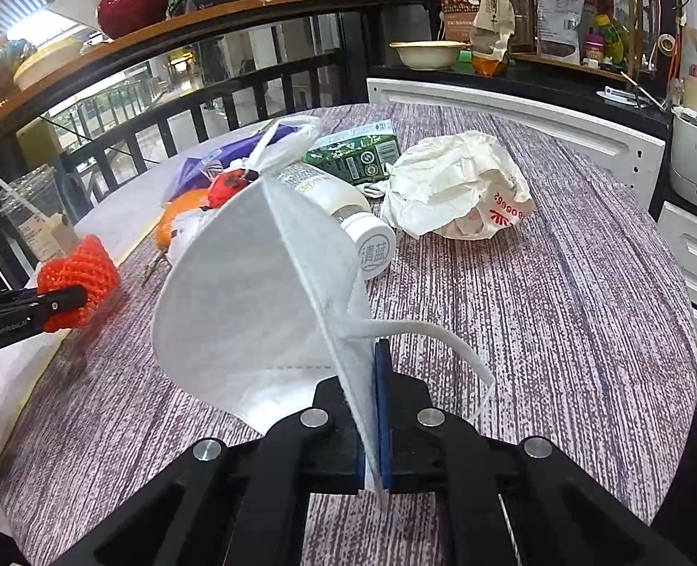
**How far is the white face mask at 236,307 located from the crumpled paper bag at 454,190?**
About 15.1 centimeters.

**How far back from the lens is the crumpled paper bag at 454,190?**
About 20.5 centimeters.

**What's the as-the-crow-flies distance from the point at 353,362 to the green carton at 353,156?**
About 24.1 centimeters.

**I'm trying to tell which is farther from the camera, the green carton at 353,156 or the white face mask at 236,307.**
The green carton.

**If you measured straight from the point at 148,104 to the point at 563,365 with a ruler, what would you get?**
About 146.8 centimeters.

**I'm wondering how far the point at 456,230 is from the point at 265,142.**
About 14.9 centimeters.

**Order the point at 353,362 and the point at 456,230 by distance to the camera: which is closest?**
The point at 353,362.

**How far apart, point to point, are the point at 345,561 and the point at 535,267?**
About 21.2 centimeters.

